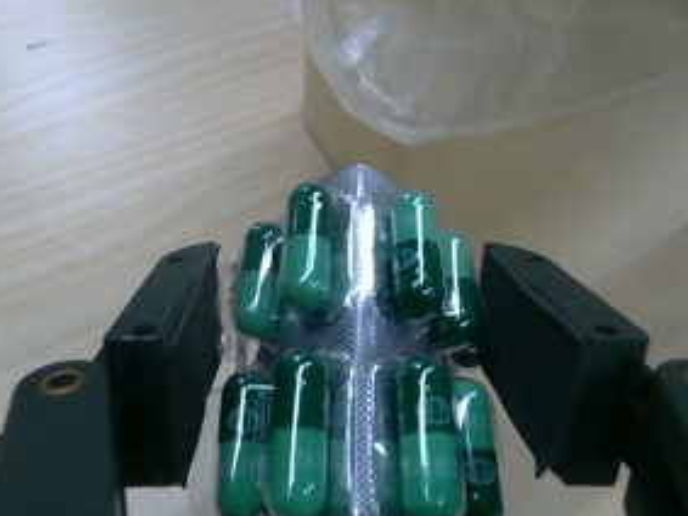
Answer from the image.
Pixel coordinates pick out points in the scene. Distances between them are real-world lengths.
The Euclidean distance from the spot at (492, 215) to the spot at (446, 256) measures 3.1in.
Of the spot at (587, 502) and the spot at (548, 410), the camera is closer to the spot at (548, 410).
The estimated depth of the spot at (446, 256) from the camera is 3.8in.
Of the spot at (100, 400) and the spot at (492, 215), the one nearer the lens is the spot at (100, 400).
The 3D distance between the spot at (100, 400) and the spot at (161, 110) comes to 7.9in.
